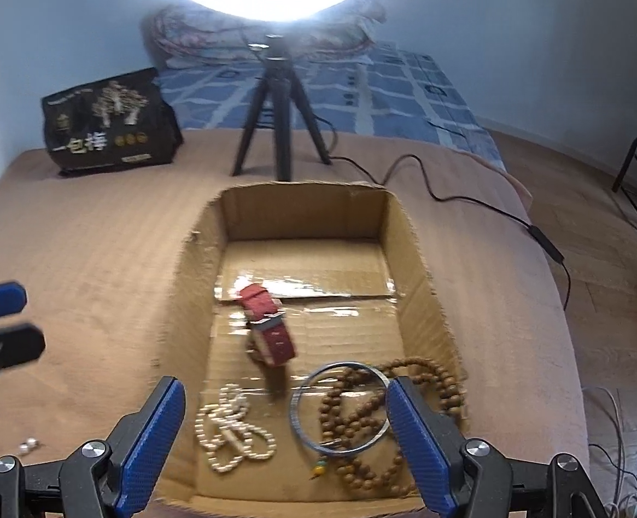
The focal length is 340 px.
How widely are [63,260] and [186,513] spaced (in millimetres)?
319

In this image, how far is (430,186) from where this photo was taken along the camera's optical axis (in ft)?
1.385

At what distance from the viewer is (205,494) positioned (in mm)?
168

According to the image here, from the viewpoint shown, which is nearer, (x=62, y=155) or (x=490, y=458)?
(x=490, y=458)

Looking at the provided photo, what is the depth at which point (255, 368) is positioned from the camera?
238 mm

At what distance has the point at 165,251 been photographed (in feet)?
1.080

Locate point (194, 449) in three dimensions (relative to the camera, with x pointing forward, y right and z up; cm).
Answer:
(18.5, -8.0, -12.4)

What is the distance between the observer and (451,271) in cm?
32.2

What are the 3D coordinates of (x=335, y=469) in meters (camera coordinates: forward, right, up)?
(0.181, 0.014, -0.130)

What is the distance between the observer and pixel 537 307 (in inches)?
11.82

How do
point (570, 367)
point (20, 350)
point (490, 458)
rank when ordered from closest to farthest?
1. point (490, 458)
2. point (20, 350)
3. point (570, 367)

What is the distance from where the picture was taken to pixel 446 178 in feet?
1.443

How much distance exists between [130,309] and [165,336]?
118 millimetres

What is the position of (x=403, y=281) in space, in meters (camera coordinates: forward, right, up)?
(0.271, 0.070, -0.017)

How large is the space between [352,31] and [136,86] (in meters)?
0.755

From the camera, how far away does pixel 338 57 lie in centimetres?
94.4

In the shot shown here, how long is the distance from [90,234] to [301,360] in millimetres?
310

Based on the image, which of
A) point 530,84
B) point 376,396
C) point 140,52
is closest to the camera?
point 376,396

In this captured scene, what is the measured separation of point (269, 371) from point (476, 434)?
0.546 ft

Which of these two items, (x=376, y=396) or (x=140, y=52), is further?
(x=140, y=52)

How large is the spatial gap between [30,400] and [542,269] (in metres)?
0.556

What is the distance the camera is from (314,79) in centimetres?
80.7

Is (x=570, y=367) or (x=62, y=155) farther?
(x=62, y=155)
